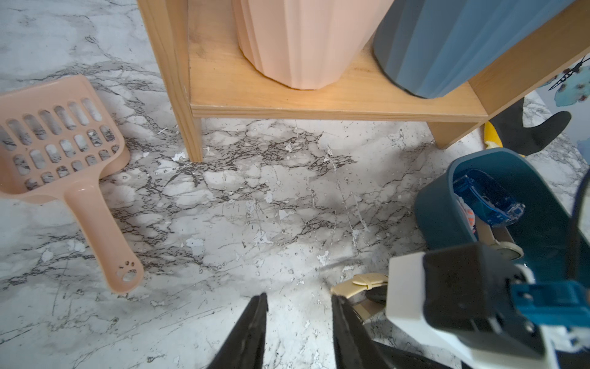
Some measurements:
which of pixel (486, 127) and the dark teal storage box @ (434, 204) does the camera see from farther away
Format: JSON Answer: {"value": "pixel (486, 127)"}
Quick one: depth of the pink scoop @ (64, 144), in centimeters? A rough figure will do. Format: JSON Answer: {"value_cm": 19}
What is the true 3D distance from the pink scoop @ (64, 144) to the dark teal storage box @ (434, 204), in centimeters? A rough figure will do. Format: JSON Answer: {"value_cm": 37}
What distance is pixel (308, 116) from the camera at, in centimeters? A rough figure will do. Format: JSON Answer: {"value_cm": 19}
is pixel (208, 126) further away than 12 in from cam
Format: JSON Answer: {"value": false}
